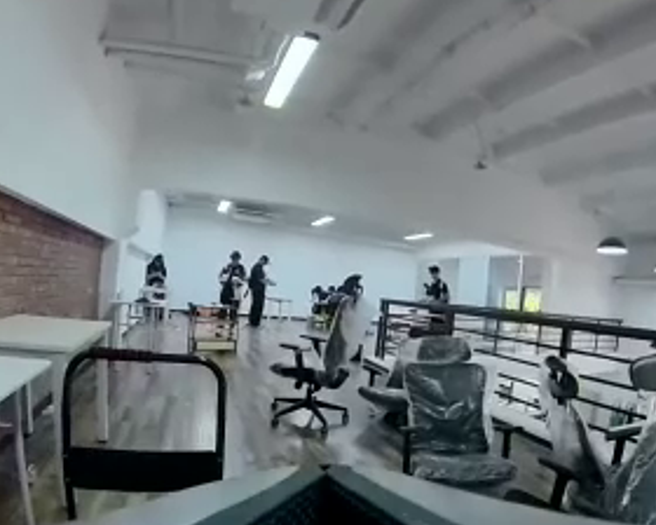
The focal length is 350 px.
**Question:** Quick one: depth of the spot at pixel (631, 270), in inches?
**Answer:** 216.8in.

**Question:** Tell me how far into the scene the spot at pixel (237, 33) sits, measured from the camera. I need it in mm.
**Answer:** 2911mm.

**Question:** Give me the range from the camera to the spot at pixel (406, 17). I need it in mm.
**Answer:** 2776mm.

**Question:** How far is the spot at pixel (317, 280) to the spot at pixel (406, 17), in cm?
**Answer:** 404.4cm.

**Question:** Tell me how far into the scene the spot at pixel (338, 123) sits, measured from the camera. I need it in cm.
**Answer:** 473.2cm.

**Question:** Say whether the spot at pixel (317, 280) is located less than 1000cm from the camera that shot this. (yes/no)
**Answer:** Yes.

